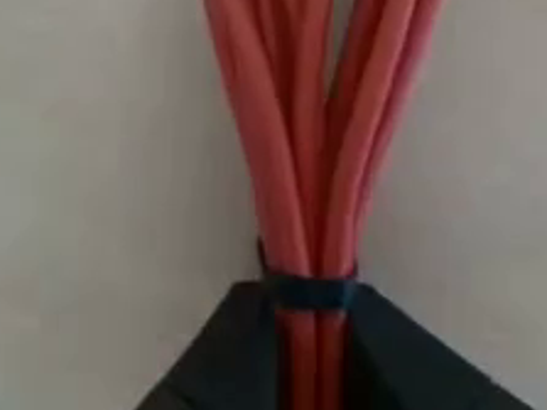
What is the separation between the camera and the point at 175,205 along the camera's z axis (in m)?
0.11

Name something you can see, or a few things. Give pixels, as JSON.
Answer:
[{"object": "red USB cable", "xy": [320, 15]}]

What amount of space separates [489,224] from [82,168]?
0.06m

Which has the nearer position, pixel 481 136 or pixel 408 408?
pixel 408 408

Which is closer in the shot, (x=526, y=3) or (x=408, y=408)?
(x=408, y=408)

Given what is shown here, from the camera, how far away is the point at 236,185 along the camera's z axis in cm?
11.2

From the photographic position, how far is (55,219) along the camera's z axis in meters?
0.11

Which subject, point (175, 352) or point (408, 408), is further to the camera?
point (175, 352)

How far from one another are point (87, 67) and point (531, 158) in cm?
6.3

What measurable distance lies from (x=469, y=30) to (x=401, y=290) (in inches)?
1.46

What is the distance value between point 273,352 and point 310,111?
28mm

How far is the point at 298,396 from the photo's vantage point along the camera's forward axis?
95mm

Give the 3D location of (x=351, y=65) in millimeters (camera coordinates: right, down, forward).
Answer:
(9, -17, 97)

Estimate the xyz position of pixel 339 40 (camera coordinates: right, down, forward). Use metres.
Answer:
(0.009, -0.022, 0.105)

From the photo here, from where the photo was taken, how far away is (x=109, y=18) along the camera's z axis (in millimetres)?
109

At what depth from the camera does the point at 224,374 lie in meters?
0.08

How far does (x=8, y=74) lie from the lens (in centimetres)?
11.0

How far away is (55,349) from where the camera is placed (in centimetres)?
11.4
